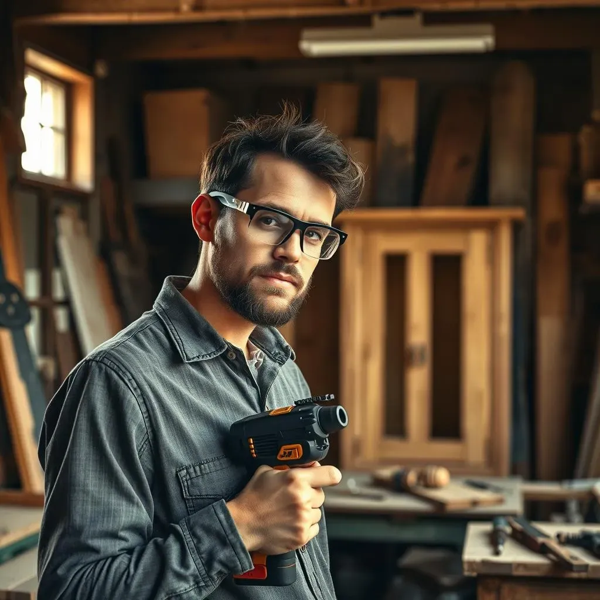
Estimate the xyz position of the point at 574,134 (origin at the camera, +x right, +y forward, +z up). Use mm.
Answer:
(1925, 5648, 1161)

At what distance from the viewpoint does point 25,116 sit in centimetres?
461

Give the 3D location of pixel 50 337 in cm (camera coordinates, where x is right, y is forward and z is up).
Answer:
(-146, 470, -22)

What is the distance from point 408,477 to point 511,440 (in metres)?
1.24

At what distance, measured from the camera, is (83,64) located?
5.17 metres

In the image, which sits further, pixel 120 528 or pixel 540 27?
pixel 540 27

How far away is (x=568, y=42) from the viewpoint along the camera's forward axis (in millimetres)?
5078

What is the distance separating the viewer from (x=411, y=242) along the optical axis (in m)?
4.97

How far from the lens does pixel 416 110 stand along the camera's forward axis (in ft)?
18.3

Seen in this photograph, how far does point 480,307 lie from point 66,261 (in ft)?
8.27

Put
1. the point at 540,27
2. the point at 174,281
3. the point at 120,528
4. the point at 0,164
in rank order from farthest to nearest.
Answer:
the point at 540,27 > the point at 0,164 > the point at 174,281 > the point at 120,528

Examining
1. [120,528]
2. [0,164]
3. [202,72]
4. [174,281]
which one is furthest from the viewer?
[202,72]

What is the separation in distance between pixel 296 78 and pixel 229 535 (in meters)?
5.17

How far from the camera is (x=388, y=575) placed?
195 inches

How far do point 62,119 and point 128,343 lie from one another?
4.10 meters

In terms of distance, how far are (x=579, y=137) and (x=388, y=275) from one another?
1.48m

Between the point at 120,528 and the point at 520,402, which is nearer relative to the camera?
the point at 120,528

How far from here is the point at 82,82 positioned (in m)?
5.24

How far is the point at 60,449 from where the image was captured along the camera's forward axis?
1.33 meters

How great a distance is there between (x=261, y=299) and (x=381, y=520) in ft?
9.41

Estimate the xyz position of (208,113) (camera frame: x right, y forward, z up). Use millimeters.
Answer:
(-627, 5543, 1280)

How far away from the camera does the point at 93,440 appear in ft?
4.21
